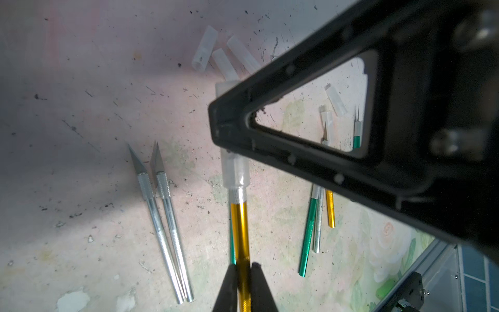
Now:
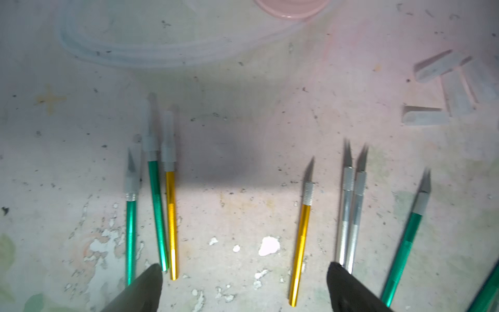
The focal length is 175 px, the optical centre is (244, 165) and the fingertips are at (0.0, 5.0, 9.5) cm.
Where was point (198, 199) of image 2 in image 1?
out of view
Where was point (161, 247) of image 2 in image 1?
out of view
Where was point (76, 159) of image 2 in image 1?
out of view
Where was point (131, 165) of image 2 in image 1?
out of view
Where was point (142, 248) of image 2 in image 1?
out of view
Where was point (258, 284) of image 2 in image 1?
out of view
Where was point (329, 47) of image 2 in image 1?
[55, 37]
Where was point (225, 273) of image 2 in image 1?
out of view
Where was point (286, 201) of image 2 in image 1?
[73, 242]
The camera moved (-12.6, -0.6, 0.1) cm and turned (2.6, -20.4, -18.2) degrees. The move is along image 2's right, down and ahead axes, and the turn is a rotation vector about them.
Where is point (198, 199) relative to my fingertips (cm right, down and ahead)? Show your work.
Match in image 1: out of view, so can't triangulate
Depth ≈ 16.1 cm
Right of the camera ≈ -4.2 cm
Down from the camera ≈ 2.9 cm
From the fingertips = (right, down, depth) - fingertips = (-4.2, 2.9, 16.1) - (0.0, 5.0, 9.5) = (-4.2, -2.1, 6.6) cm
Would the fingertips close on that exact spot? no
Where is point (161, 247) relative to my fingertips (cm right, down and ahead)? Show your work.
Match in image 1: out of view, so can't triangulate
Depth ≈ 15.8 cm
Right of the camera ≈ -7.5 cm
Down from the camera ≈ 6.8 cm
From the fingertips = (right, down, depth) - fingertips = (-7.5, 6.8, 15.8) - (0.0, 5.0, 9.5) = (-7.5, 1.8, 6.3) cm
Would the fingertips close on that exact spot? no
